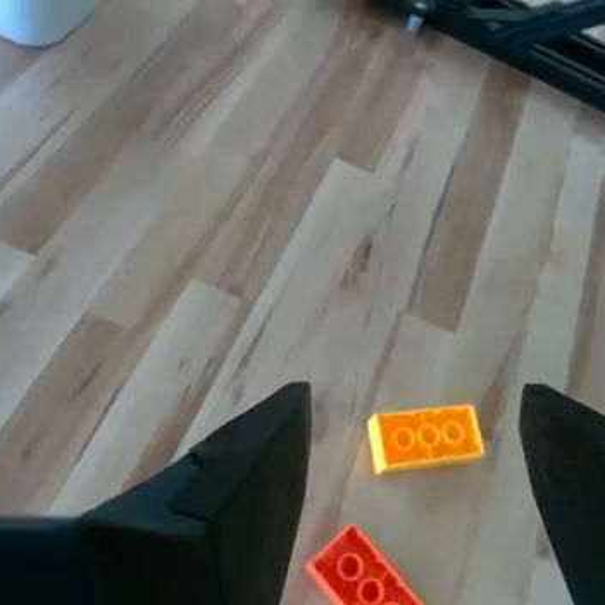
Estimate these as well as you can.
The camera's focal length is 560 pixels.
<question>Suppose the image were accidentally flipped left-to-right. On which side of centre would the orange block at x=423, y=438 then be, right or left?</question>
<answer>left</answer>
<question>If this photo were printed and then turned round through a half circle, which side would the orange block at x=423, y=438 be on, left or right?</question>
<answer>left</answer>
